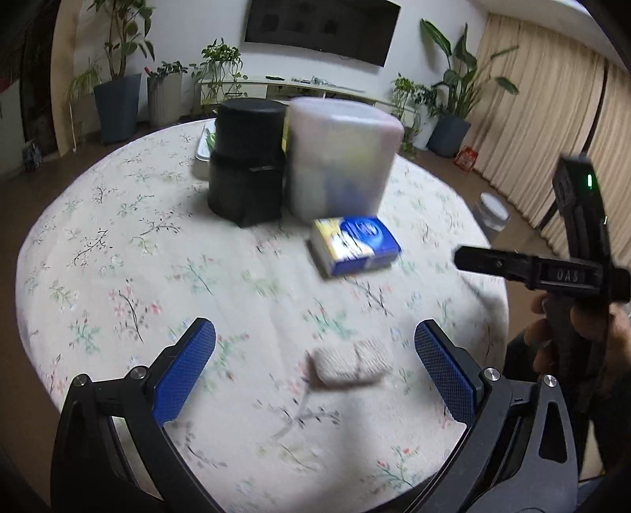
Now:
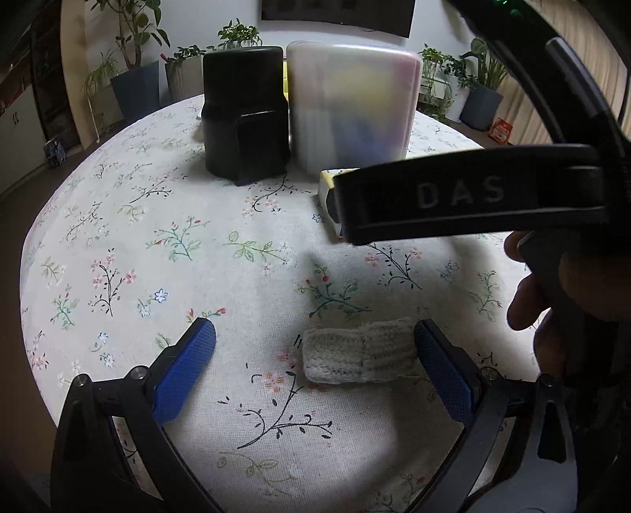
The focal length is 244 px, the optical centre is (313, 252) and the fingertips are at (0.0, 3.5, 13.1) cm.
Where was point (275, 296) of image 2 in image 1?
[285, 324]
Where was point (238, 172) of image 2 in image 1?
[243, 217]
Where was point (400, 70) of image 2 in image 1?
[385, 139]
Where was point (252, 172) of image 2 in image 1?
[254, 217]
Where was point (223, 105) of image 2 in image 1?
[231, 157]
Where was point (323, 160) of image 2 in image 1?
[315, 210]
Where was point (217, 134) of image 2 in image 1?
[224, 181]
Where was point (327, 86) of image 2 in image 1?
[324, 149]
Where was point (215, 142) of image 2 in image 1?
[222, 187]
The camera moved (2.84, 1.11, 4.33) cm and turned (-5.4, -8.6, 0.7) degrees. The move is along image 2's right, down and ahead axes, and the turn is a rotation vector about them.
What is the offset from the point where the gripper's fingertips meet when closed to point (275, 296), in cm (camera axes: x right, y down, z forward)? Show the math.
Same point in image 1: (285, 324)
Lens distortion: small
Without the rotation = (285, 324) rotated by (5.4, 8.6, -0.7) degrees = (323, 299)
Disparity in x = 323 - 275 = 48 px
Pixels from centre = 323 - 313 = 10 px
Depth = (focal length * move right - pixels from centre * move ahead) / disparity = (244 * 2.84 - 10 * 4.33) / 48 = (692.96 - 43.3) / 48 = 649.66 / 48 = 13.5 cm
Right of the camera = (x - centre x) * depth / focal length = (275 - 313) * 13.5 / 244 = -2.1 cm
Down from the camera = (y - centre y) * depth / focal length = (296 - 252) * 13.5 / 244 = 2.4 cm
Offset = (right, down, depth) - fingertips = (-2.1, 2.4, 13.5) - (0.0, 3.5, 13.1) = (-2.1, -1.1, 0.4) cm
If I closed now, would that point be between the fingertips? maybe
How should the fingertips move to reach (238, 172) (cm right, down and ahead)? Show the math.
Same point in image 1: (243, 217)
Lens distortion: small
Without the rotation = (243, 217) rotated by (5.4, 8.6, -0.7) degrees = (280, 195)
Disparity in x = 280 - 238 = 42 px
Pixels from centre = 280 - 313 = -33 px
Depth = (focal length * move right - pixels from centre * move ahead) / disparity = (244 * 2.84 - (-33) * 4.33) / 42 = (692.96 - (-142.89)) / 42 = 835.85 / 42 = 19.9 cm
Right of the camera ~ -6.6 cm
Down from the camera ~ -7.0 cm
Offset = (right, down, depth) - fingertips = (-6.6, -7.0, 19.9) - (0.0, 3.5, 13.1) = (-6.6, -10.5, 6.8) cm
If I closed now, would that point be between the fingertips? no
